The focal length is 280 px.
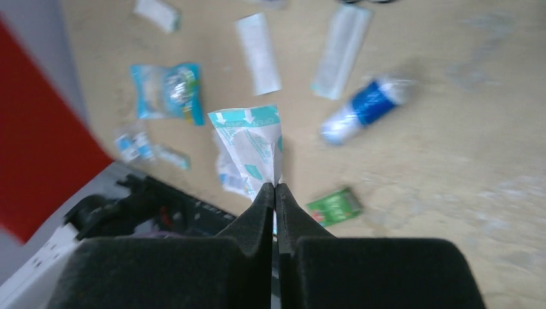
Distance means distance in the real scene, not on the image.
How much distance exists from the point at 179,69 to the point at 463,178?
0.38m

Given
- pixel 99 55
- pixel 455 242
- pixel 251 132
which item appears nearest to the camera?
pixel 251 132

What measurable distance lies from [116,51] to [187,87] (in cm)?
21.8

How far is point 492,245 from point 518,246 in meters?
0.02

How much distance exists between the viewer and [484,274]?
0.26 meters

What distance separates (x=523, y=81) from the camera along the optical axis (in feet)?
0.67

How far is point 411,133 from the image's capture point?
26.2cm

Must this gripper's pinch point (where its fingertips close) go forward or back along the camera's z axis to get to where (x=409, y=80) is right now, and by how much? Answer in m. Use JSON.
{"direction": "forward", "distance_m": 0.098}

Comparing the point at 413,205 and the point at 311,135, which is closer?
the point at 413,205

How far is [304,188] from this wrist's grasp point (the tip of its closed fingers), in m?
0.21

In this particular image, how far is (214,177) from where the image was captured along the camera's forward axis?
460mm

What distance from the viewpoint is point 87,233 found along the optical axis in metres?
0.46

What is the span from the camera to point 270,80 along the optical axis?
332mm

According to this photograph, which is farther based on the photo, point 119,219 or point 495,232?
point 119,219

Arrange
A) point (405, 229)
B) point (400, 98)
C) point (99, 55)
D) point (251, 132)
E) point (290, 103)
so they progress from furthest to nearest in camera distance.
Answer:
point (99, 55), point (290, 103), point (405, 229), point (400, 98), point (251, 132)

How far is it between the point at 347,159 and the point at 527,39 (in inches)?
6.84

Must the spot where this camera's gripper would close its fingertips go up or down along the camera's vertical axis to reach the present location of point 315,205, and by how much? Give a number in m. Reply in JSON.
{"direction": "down", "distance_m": 0.040}

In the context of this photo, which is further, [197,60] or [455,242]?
[197,60]

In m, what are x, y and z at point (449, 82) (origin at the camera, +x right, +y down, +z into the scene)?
(0.143, -0.064, 0.231)

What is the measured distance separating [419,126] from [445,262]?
0.25 metres

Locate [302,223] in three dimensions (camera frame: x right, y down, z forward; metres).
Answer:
(0.008, 0.021, 0.090)

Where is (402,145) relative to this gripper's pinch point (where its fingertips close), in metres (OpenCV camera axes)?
(0.122, -0.029, 0.120)

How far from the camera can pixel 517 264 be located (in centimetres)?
24.5

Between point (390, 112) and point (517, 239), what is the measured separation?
154 mm

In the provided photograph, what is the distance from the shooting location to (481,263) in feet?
0.86

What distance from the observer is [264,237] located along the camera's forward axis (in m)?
0.08

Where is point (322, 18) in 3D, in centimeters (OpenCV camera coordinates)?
(4.4, -13.9, 27.5)
